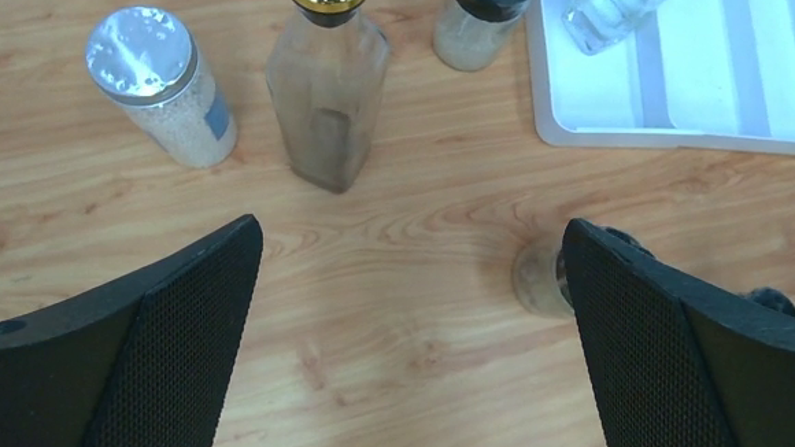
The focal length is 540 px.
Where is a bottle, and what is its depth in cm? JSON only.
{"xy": [328, 62], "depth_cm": 24.7}
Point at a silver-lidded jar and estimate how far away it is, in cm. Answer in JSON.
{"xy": [145, 62], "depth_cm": 29.5}
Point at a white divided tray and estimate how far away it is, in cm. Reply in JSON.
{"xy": [736, 66], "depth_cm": 52.8}
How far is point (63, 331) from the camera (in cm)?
7.2
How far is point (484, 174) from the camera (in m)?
0.46
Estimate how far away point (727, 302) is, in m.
0.09
